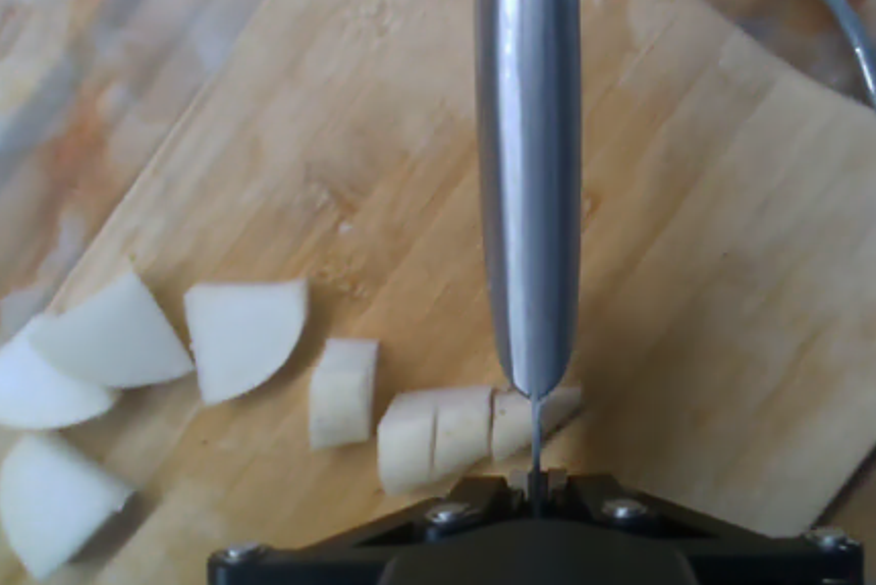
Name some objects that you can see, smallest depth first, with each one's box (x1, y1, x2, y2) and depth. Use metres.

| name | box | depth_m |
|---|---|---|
| white vegetable piece | [310, 338, 379, 448] | 0.262 |
| white vegetable piece | [377, 391, 436, 493] | 0.262 |
| white vegetable piece | [430, 385, 493, 481] | 0.265 |
| white vegetable piece | [31, 271, 194, 387] | 0.269 |
| white vegetable piece | [185, 279, 308, 404] | 0.278 |
| white vegetable piece | [491, 387, 583, 461] | 0.280 |

